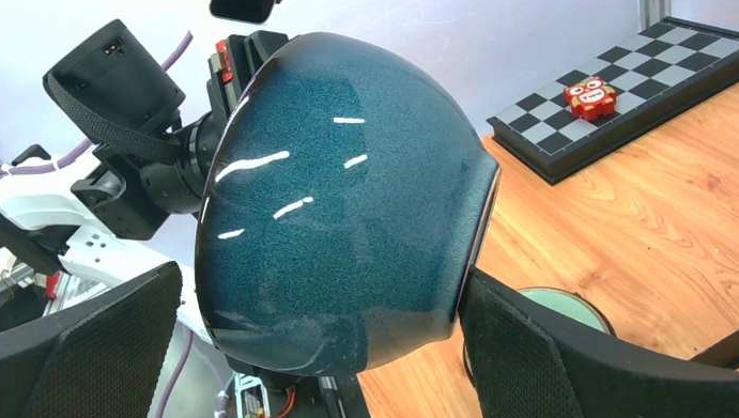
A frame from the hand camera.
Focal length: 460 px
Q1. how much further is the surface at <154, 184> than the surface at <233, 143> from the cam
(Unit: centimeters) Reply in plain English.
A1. That's about 18.0 cm.

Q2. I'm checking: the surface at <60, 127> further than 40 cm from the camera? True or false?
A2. True.

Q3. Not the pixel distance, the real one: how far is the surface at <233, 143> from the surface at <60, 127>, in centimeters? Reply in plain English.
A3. Somewhere around 63.5 cm.

